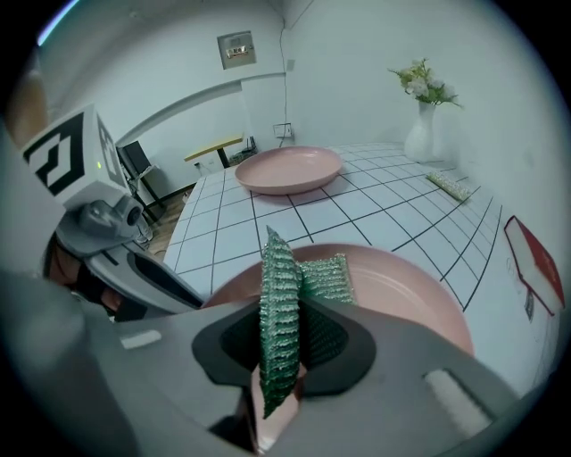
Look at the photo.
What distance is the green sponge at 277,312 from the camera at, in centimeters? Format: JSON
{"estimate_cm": 6.5}

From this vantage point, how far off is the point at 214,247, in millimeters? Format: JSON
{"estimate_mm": 186}

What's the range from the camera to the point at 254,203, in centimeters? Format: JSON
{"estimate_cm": 24.6}

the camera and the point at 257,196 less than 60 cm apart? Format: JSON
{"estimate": true}

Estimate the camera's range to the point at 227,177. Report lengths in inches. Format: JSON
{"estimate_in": 14.0}

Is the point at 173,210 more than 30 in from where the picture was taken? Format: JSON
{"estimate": true}

